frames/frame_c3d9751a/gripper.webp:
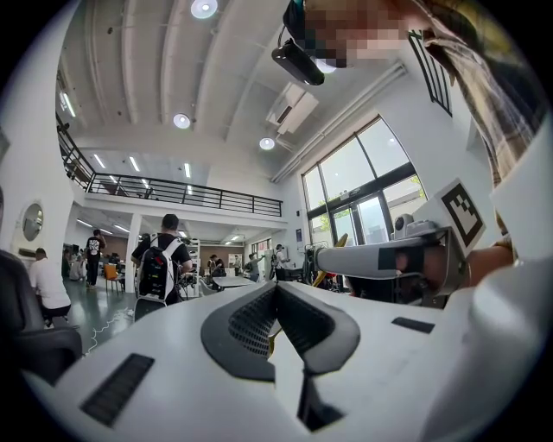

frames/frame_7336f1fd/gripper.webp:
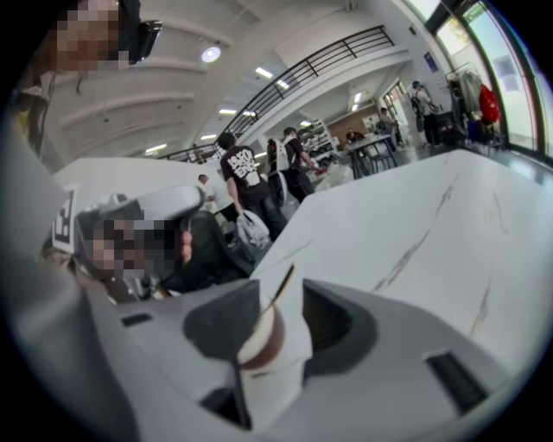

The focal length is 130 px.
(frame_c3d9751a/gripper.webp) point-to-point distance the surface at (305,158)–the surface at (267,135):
1.81 m.
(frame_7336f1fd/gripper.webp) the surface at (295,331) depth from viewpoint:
0.13 m.
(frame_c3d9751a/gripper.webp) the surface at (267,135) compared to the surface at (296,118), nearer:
The surface at (296,118).
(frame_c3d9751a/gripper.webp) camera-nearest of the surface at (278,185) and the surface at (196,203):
The surface at (196,203).
